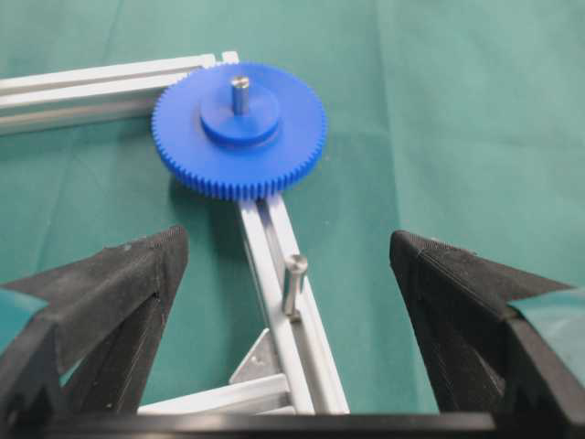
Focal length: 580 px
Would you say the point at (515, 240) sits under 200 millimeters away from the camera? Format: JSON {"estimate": false}
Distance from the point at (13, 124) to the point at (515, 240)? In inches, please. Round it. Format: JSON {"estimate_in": 13}
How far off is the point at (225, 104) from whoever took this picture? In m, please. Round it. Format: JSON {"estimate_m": 0.32}
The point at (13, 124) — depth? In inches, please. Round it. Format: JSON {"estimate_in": 14}
